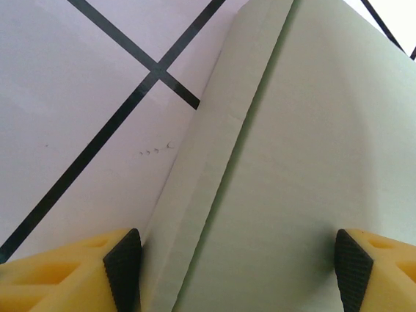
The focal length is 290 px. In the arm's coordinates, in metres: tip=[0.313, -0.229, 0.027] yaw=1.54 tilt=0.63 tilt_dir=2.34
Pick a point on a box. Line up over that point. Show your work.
Box: at (308, 166)
Where the gripper would land: (237, 243)
Offset right in the picture ≈ 0.019 m
Offset up in the picture ≈ 0.026 m
Picture right, in the arm's axes = (cos(yaw), sin(yaw)) = (cos(1.54), sin(1.54)) = (0.031, 1.000)
Picture up, in the arm's axes = (-sin(yaw), cos(yaw)) = (-1.000, 0.031)
Move = offset right × picture right + offset up × picture up = 0.019 × (0.031, 1.000) + 0.026 × (-1.000, 0.031) = (-0.025, 0.020) m
New position = tip + move = (0.313, -0.229) + (-0.025, 0.020) = (0.288, -0.209) m
Distance to move = √((-0.025)² + 0.020²) = 0.032 m
Already lined up (within 0.02 m)? 0.032 ≥ 0.02, so no
